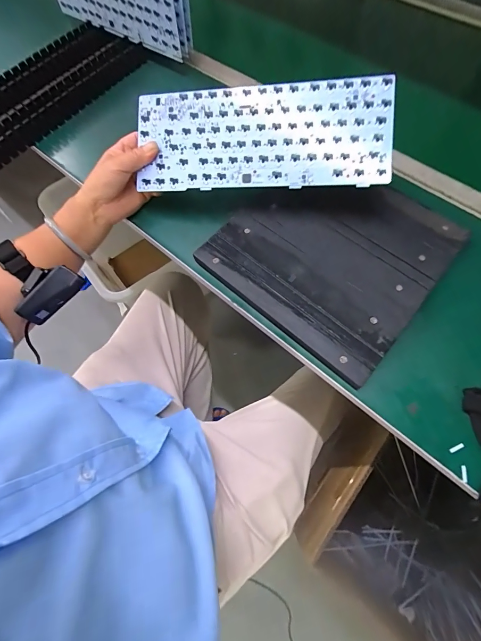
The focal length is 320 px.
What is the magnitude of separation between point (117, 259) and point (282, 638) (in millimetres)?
1226

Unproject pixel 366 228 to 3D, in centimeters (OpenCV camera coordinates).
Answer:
(16.1, -12.0, 39.4)

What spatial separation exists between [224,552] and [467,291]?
1.448 ft

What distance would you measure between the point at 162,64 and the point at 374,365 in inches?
24.42

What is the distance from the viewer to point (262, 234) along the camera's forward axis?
403 mm

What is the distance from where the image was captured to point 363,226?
15.52 inches

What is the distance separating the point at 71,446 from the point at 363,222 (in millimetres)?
381

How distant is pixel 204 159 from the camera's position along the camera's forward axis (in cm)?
39.0

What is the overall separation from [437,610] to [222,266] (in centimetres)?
84.1

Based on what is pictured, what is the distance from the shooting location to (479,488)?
30.3cm

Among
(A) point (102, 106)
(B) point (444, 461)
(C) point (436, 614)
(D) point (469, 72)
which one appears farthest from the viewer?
(D) point (469, 72)

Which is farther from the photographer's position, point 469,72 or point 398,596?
point 469,72

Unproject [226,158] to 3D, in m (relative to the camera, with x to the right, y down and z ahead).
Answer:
(-0.016, -0.203, 0.385)

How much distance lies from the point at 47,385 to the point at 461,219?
1.640 ft

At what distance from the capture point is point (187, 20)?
0.492 m

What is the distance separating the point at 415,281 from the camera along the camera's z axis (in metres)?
0.366

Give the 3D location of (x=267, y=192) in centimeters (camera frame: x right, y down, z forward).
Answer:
(3.4, -16.0, 38.4)

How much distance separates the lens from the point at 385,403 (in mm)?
339

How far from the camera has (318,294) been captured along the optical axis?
0.367 metres

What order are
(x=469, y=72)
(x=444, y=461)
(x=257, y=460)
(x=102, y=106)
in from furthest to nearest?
(x=469, y=72) → (x=102, y=106) → (x=257, y=460) → (x=444, y=461)

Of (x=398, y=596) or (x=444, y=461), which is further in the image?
(x=398, y=596)

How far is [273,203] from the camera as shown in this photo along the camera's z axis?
404 mm

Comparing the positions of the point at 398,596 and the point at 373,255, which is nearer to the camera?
the point at 373,255
